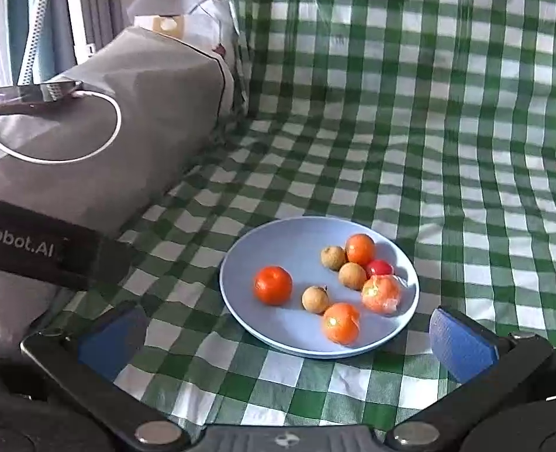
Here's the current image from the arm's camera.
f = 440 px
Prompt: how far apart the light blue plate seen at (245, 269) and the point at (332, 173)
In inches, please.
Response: about 9.4in

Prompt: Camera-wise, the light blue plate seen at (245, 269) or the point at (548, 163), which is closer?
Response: the light blue plate seen at (245, 269)

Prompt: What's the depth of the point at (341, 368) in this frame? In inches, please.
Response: about 13.8in

